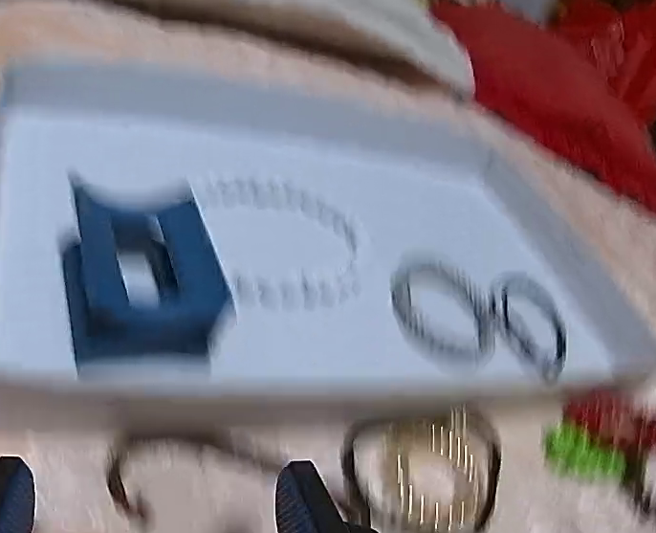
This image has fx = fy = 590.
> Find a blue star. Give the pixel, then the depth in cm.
Not in this picture.
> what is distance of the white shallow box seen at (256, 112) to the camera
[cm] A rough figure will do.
34
